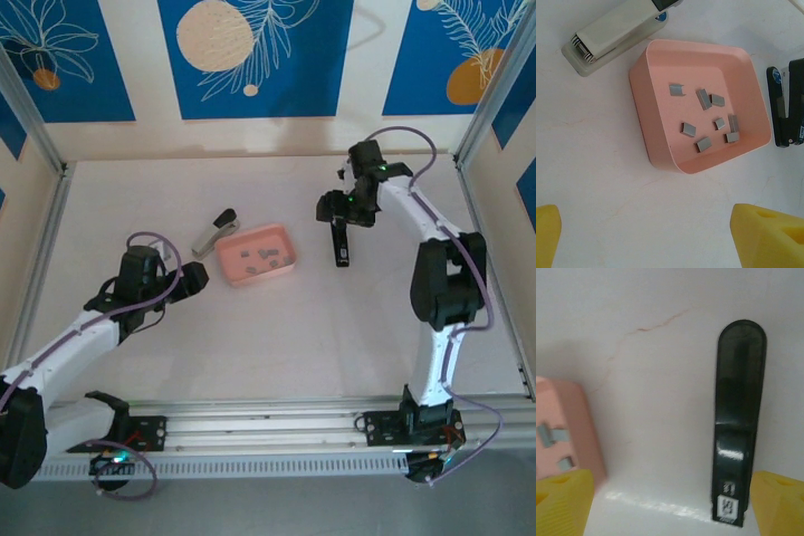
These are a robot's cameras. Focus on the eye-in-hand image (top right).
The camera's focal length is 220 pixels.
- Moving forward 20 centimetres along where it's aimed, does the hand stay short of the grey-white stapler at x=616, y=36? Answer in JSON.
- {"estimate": false}
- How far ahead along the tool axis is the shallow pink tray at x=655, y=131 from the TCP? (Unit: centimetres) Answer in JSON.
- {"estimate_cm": 11.3}
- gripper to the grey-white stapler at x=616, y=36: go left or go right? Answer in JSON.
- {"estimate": "left"}
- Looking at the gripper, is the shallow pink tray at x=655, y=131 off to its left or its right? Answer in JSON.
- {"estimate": "right"}
